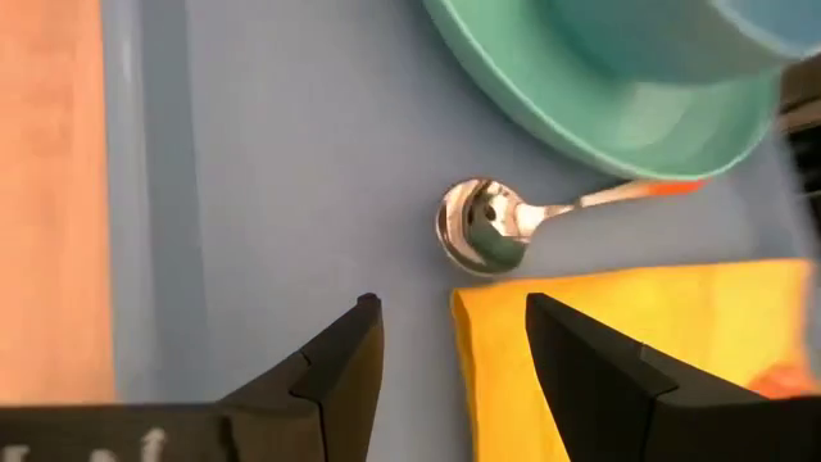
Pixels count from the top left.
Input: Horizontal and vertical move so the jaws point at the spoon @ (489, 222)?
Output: right by 2.0 cm and up by 0.4 cm
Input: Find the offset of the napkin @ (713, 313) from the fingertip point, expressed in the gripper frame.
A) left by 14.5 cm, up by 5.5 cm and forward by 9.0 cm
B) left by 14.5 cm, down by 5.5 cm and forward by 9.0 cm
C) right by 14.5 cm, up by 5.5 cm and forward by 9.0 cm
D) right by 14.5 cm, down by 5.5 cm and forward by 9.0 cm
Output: D)
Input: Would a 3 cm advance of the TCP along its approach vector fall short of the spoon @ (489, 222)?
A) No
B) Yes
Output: B)
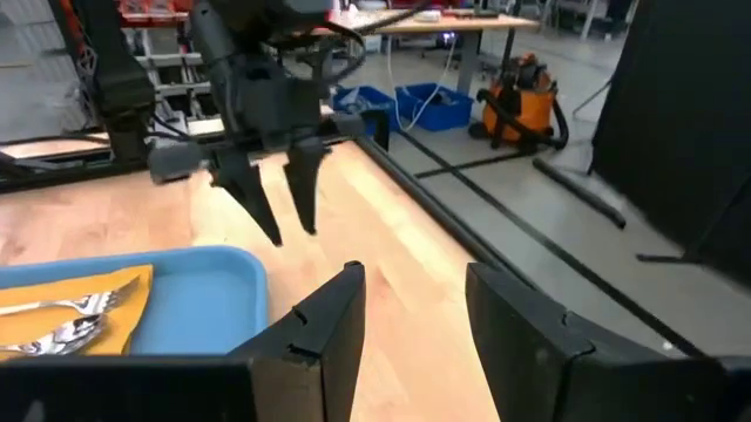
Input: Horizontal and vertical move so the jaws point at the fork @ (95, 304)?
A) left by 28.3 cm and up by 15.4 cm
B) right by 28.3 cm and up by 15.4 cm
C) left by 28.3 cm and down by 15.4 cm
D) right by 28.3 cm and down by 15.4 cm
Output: C)
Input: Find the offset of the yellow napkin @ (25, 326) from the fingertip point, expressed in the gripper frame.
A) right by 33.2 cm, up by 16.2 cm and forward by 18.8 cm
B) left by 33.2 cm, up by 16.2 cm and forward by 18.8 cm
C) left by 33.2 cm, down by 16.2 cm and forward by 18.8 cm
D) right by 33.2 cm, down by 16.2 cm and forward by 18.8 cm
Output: C)
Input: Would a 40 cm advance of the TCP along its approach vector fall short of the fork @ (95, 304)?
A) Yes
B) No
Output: B)
